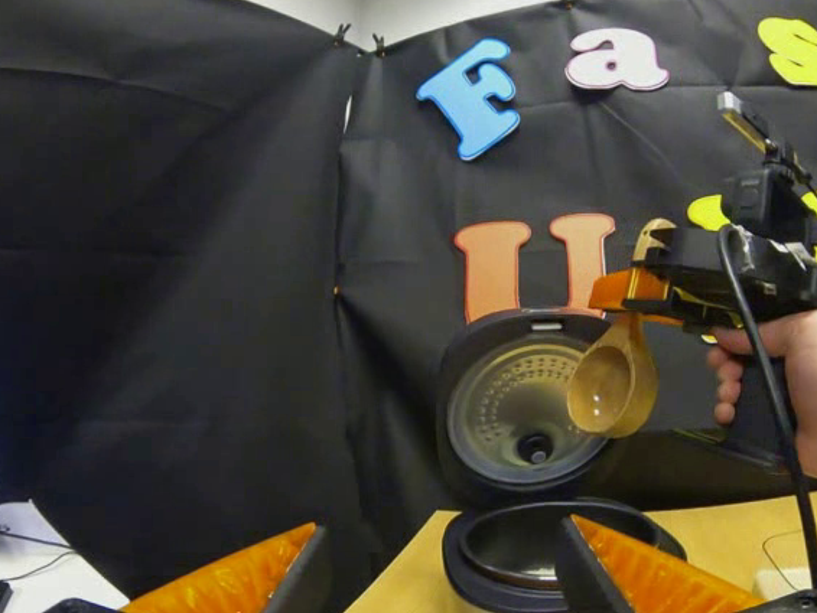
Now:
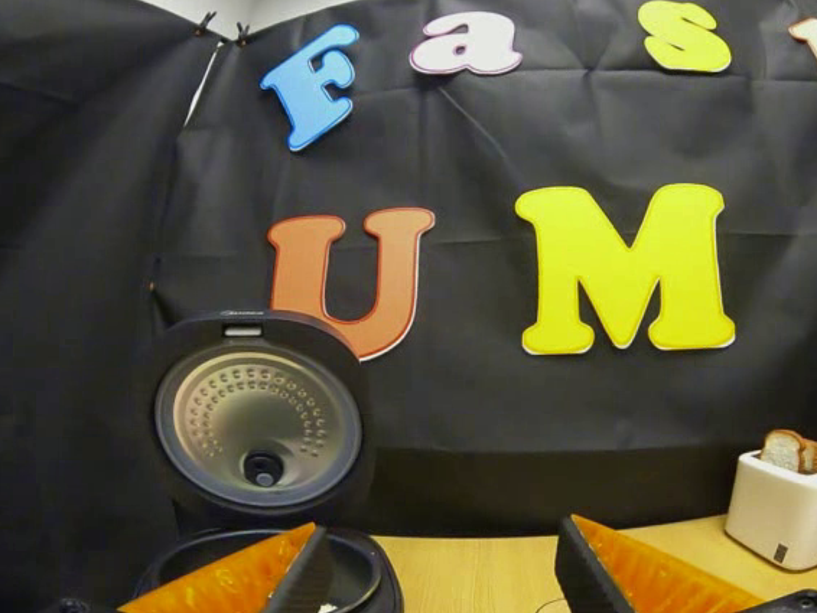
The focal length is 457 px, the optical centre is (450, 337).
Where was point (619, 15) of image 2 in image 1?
[742, 32]
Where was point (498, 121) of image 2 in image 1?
[660, 134]
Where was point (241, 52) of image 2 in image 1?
[383, 63]
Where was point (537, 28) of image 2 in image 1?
[673, 45]
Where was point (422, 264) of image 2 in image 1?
[608, 265]
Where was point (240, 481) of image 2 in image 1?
[516, 461]
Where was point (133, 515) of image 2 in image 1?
[316, 510]
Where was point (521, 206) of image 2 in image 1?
[693, 212]
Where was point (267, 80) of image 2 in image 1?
[423, 91]
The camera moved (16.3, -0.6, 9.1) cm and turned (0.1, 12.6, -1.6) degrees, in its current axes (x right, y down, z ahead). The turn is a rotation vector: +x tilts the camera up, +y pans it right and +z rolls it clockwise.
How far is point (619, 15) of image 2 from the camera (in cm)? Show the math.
Same point in image 1: (742, 32)
Lens distortion: too large to triangulate
Depth ≈ 64.0 cm
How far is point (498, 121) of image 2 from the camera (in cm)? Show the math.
Same point in image 1: (660, 134)
Lens distortion: too large to triangulate
Depth ≈ 71.1 cm
